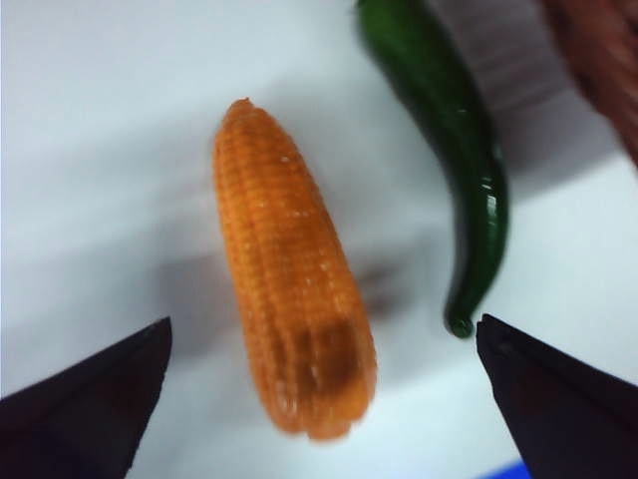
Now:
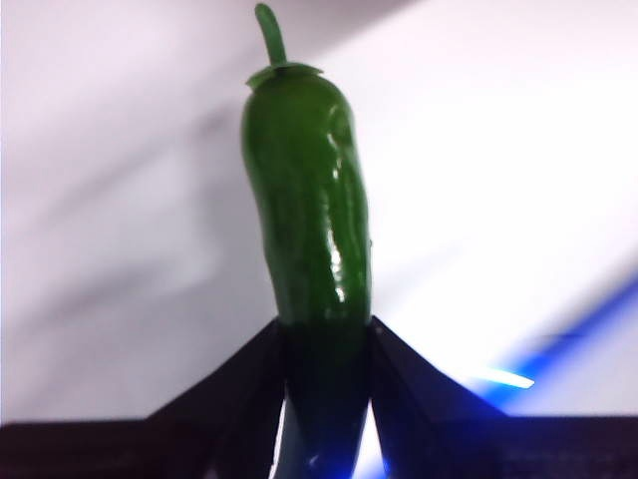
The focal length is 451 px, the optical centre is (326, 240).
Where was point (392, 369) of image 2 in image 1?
on the gripper
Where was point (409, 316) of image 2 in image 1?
[574, 291]
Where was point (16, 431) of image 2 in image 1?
on the gripper
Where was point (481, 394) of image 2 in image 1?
on the gripper
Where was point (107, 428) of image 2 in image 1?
on the gripper
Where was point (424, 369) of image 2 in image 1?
on the gripper
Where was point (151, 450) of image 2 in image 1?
on the gripper
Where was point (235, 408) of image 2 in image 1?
on the gripper
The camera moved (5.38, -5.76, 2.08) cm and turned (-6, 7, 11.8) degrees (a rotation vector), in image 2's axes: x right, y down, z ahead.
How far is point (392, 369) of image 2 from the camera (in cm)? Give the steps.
Match in image 1: it moves with the camera, so can't triangulate
Depth ≈ 10.4 cm
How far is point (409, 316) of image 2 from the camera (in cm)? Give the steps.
Match in image 1: (574, 291)
Lens distortion: small
With the camera's turn undone = (574, 291) rotated by (6, -7, -11.8) degrees = (507, 199)
Disparity in y = 199 - 316 = -117 px
Pixels from centre = 199 - 240 = -41 px
Depth = (focal length · move down - pixels from centre · move ahead) / disparity = (451 · (-5.76) - (-41) · 2.08) / (-117) = (-2597.76 - (-85.28)) / (-117) = -2512.48 / (-117) = 21.5 cm
